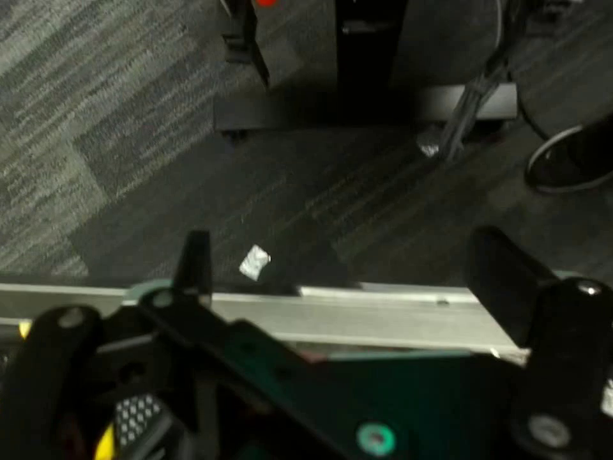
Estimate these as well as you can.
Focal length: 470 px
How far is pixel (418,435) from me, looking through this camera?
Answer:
It's 7.8 centimetres away.
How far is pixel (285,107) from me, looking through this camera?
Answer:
It's 115.8 centimetres away.
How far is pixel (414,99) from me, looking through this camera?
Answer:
It's 113.4 centimetres away.
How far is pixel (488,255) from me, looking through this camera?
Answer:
It's 15.2 centimetres away.
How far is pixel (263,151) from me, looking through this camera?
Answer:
It's 118.8 centimetres away.
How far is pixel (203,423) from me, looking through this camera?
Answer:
It's 9.9 centimetres away.
